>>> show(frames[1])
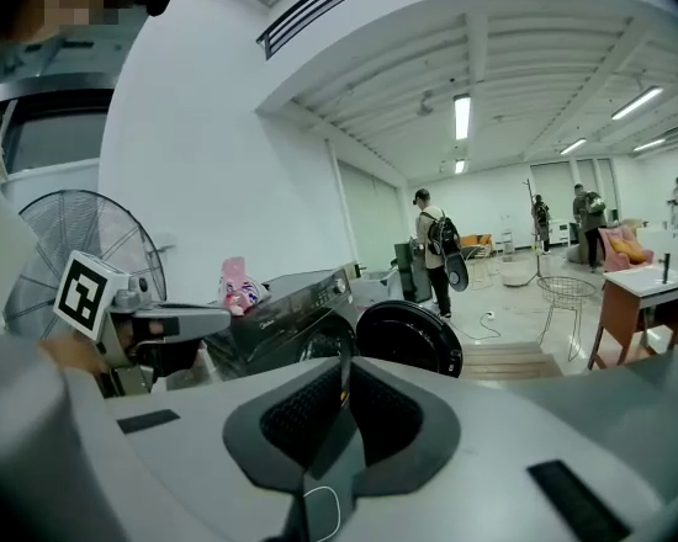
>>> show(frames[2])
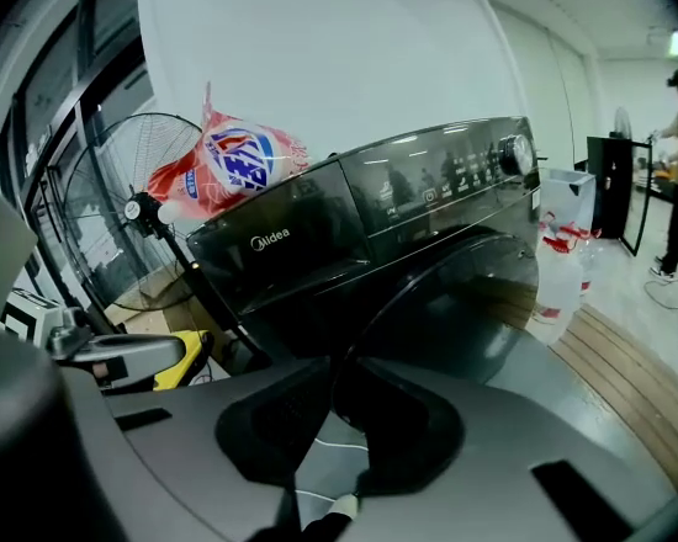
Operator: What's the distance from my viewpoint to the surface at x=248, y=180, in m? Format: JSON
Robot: {"estimate_m": 0.20}
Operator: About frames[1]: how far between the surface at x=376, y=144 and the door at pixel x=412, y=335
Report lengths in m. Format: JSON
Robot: {"estimate_m": 3.42}
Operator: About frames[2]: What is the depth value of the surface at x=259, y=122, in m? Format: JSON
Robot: {"estimate_m": 0.68}
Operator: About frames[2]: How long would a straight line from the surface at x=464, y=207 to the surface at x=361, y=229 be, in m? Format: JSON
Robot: {"estimate_m": 0.15}
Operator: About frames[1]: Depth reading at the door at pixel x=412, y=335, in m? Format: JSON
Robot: {"estimate_m": 0.65}
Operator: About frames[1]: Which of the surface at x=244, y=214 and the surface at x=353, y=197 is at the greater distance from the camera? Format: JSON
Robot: {"estimate": "surface at x=353, y=197"}
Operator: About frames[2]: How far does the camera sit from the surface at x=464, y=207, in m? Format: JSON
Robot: {"estimate_m": 0.21}
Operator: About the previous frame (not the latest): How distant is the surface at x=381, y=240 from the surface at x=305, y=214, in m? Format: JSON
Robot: {"estimate_m": 2.29}
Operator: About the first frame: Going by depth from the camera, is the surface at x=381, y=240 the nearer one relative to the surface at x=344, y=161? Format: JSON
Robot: {"estimate": false}
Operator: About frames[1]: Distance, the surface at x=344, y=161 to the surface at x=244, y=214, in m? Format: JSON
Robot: {"estimate_m": 2.18}
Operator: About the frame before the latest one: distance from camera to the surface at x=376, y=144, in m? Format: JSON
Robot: {"estimate_m": 2.91}
